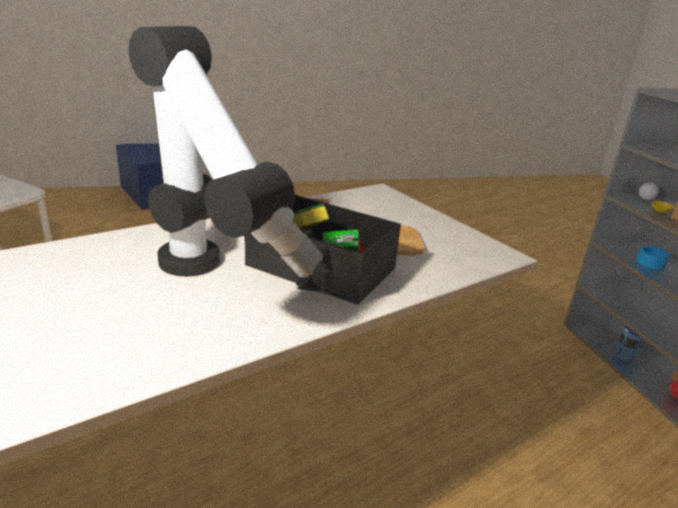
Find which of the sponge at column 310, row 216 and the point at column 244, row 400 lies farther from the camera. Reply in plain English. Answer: For the sponge at column 310, row 216 versus the point at column 244, row 400, the deeper object is the point at column 244, row 400.
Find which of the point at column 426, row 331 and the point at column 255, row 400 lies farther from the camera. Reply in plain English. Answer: For the point at column 426, row 331 versus the point at column 255, row 400, the deeper object is the point at column 426, row 331.
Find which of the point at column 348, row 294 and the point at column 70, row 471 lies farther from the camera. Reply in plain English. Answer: For the point at column 348, row 294 versus the point at column 70, row 471, the deeper object is the point at column 70, row 471.
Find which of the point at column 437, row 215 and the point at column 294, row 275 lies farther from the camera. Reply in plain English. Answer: For the point at column 437, row 215 versus the point at column 294, row 275, the deeper object is the point at column 437, row 215.
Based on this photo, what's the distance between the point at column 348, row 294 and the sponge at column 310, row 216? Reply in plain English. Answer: The segment joining the point at column 348, row 294 and the sponge at column 310, row 216 has a length of 0.20 metres.
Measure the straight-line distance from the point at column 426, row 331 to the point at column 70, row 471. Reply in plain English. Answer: distance from the point at column 426, row 331 to the point at column 70, row 471 is roughly 1.37 metres
